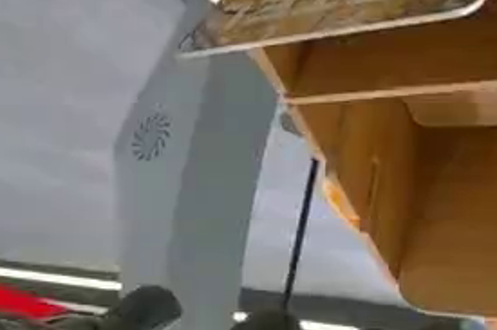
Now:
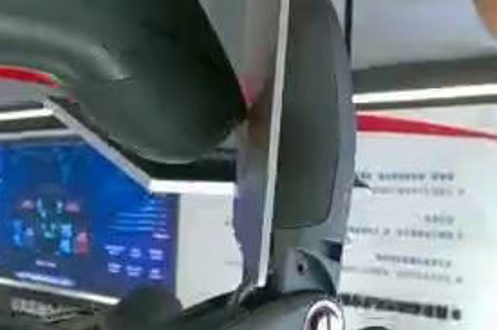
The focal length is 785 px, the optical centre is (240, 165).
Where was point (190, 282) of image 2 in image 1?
out of view
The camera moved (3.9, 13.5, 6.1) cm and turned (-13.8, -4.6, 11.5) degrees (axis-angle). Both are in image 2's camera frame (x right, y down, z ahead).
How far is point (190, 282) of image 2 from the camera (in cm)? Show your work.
Match in image 1: out of view, so can't triangulate
Depth ≈ 736.6 cm
